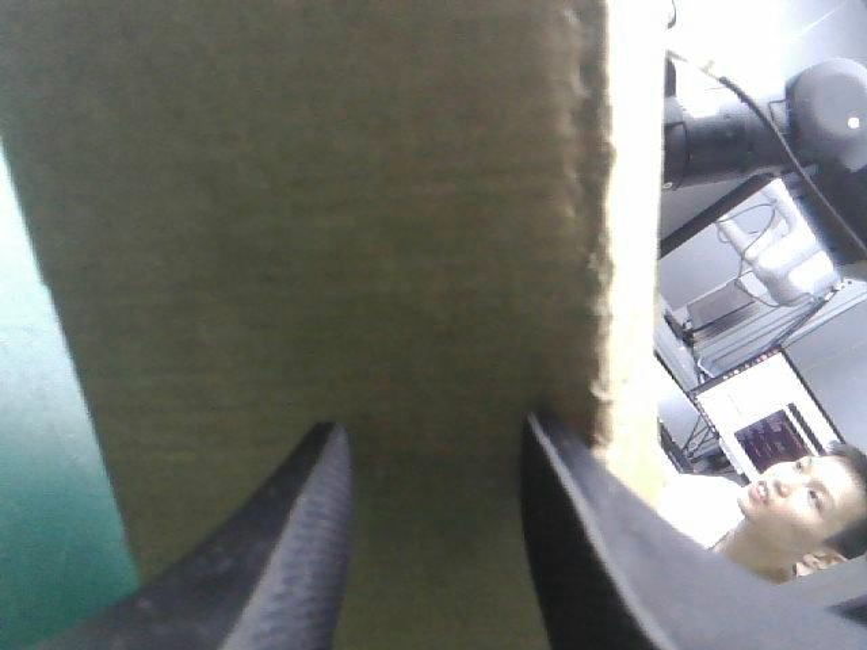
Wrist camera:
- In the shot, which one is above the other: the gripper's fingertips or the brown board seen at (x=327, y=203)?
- In the shot, the brown board seen at (x=327, y=203) is above the gripper's fingertips.
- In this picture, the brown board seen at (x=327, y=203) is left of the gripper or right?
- Looks like left.
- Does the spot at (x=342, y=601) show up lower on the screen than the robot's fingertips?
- Yes.
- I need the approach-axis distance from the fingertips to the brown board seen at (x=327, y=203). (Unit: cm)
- About 0.8 centimeters, forward only.
